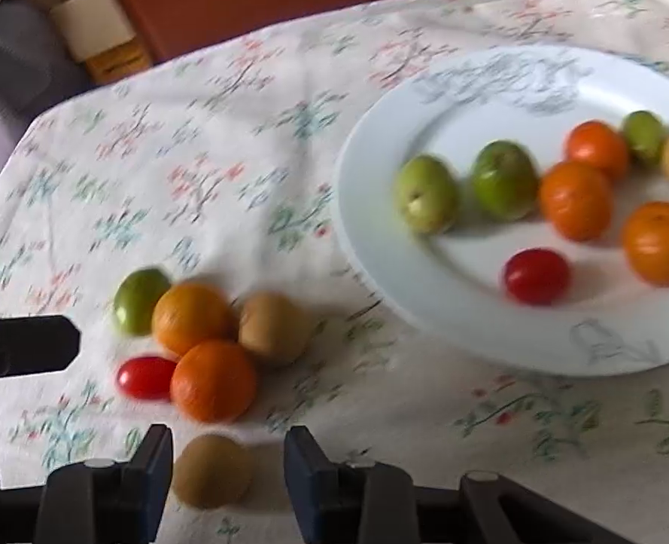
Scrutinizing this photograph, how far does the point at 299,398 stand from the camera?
20.8cm

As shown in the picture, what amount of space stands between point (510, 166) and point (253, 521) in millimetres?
163

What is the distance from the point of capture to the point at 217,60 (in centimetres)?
38.9

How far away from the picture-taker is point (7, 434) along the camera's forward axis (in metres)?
0.228

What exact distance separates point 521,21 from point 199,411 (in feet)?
1.025

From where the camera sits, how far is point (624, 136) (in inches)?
8.81

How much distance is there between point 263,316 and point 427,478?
8.5 centimetres

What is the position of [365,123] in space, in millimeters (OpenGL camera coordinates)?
(17, 75, -280)

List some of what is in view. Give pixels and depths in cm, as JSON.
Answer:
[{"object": "brown fruit", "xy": [211, 470], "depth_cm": 17.7}]

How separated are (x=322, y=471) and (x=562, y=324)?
12.3 cm

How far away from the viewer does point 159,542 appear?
0.180 meters

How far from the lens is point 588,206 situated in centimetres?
19.6

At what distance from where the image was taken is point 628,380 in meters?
0.178

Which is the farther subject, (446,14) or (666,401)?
(446,14)

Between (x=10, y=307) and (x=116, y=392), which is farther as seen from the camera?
(x=10, y=307)

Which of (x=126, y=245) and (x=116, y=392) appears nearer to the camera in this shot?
(x=116, y=392)

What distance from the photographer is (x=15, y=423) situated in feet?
0.757

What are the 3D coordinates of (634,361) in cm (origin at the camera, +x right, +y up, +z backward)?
(10.3, -2.7, -16.8)
